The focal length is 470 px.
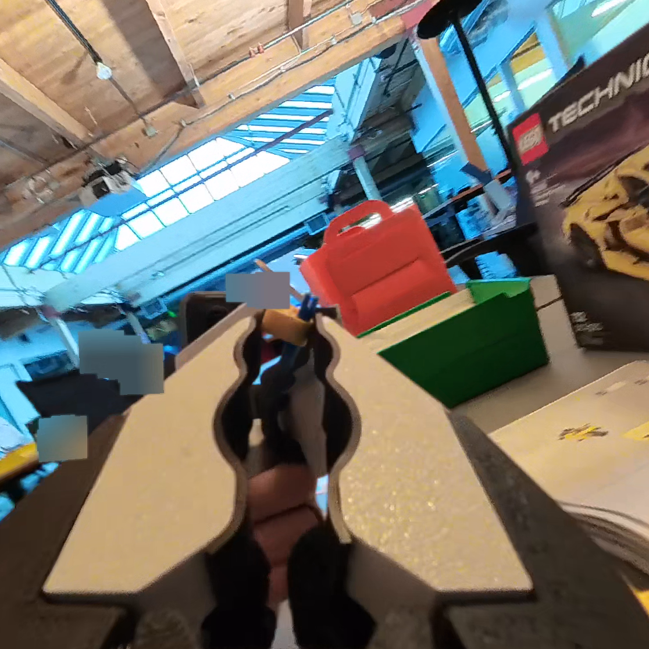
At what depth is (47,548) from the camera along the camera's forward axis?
6.3cm

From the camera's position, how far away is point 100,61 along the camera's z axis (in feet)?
12.971

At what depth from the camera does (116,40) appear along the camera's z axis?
4014 millimetres

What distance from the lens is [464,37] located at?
279.4 centimetres

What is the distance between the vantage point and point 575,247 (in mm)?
510

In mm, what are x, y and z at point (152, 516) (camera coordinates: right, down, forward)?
(-27, 31, 69)

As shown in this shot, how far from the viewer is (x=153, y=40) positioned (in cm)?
425.6

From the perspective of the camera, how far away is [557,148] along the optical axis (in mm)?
489

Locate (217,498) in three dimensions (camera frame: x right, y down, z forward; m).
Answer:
(-0.018, 0.029, 0.073)

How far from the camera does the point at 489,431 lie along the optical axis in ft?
1.517

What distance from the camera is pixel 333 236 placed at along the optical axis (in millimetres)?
1107

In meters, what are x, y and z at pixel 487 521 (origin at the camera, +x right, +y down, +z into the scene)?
(0.025, 0.031, 0.072)
